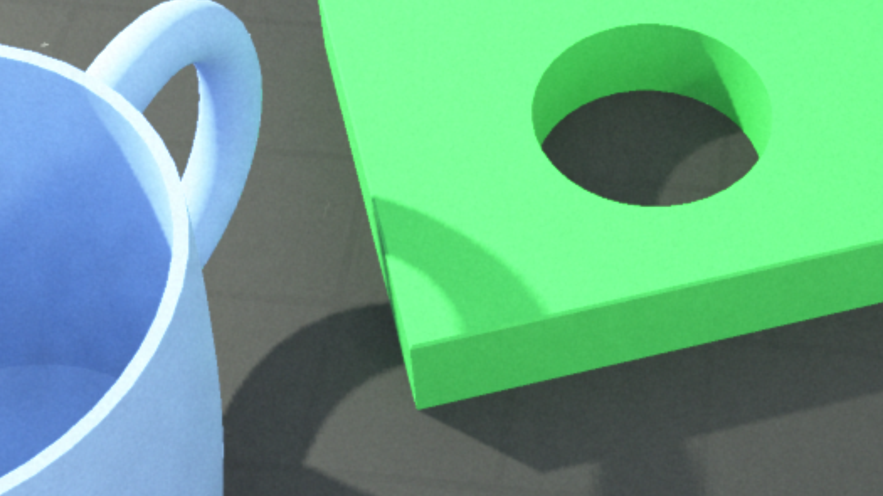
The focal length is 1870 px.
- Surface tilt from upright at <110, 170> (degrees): 2 degrees
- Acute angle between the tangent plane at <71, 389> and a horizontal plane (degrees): 0 degrees
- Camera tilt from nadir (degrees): 36 degrees
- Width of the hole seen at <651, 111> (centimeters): 4.3 cm
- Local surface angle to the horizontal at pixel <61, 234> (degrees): 85 degrees
